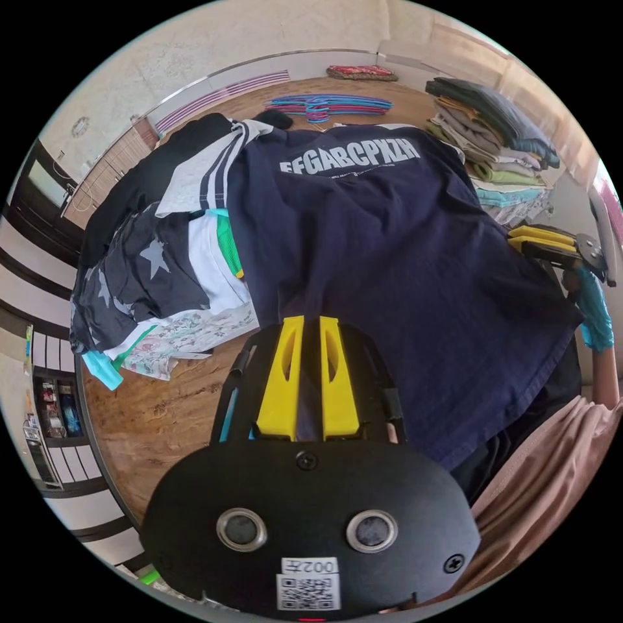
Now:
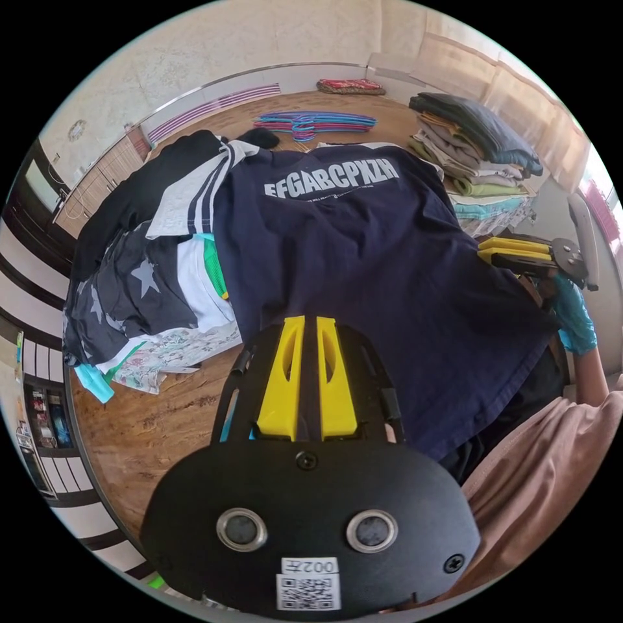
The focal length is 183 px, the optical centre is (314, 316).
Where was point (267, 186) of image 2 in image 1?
[282, 164]
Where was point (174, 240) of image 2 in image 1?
[186, 217]
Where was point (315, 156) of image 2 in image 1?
[332, 135]
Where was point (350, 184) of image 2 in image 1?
[370, 162]
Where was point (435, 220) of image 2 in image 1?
[460, 201]
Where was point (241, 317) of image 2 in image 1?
[257, 296]
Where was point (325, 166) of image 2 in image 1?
[343, 144]
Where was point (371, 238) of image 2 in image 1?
[395, 216]
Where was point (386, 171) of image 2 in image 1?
[407, 151]
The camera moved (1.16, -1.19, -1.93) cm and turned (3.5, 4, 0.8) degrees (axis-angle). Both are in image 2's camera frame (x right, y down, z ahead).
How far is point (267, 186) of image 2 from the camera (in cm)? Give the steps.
Match in image 1: (282, 164)
Lens distortion: too large to triangulate
Depth ≈ 32.8 cm
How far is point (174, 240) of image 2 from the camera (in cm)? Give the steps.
Match in image 1: (186, 217)
Lens distortion: too large to triangulate
Depth ≈ 22.7 cm
